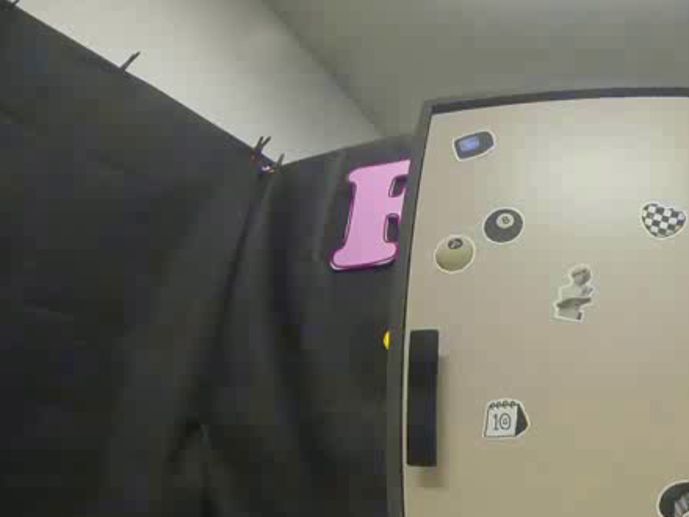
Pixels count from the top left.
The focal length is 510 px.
Give me the depth of the dark vertical handle at [422, 397]. Answer in centimeters.
47 cm

Work out how far the tall shoe cabinet at [583, 409] is from the camera's viewpoint. Answer in centimeters.
40 cm

distance from camera to the surface at [624, 426] (centimeters)?
37 cm

the surface at [497, 461] further than 30 cm from cam
Reply YES or NO.
YES

Depth comparison between the surface at [245, 270] and the surface at [191, 406]: which is farther?
the surface at [245, 270]

Report the point-to-point distance between the surface at [669, 486] and the tall shoe cabinet at [583, 409]. Answer in centimeters.
11 cm

Please report the distance between the lens and the surface at [669, 486]. Answer in centimeters.
33 cm

